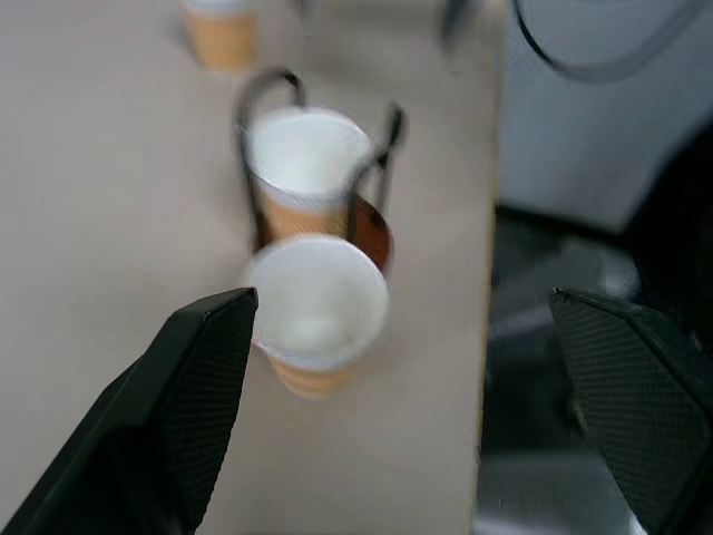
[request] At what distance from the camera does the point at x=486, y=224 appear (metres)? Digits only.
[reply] 0.357
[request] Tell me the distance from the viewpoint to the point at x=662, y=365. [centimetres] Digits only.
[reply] 6.7
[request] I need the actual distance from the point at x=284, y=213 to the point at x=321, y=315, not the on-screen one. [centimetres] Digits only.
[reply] 7.2
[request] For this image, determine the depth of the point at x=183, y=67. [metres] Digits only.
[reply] 0.435
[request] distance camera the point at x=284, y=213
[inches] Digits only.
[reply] 10.3
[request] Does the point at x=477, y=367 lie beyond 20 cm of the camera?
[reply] yes
